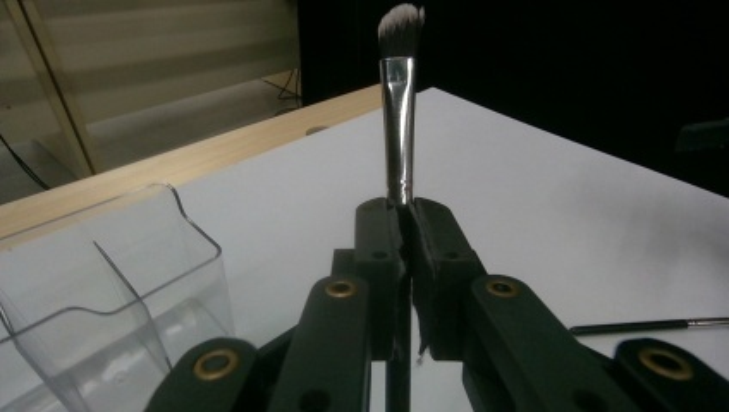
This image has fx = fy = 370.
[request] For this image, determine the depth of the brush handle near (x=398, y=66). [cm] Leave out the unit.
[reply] 10
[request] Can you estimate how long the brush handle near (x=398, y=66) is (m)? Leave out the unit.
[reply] 0.04
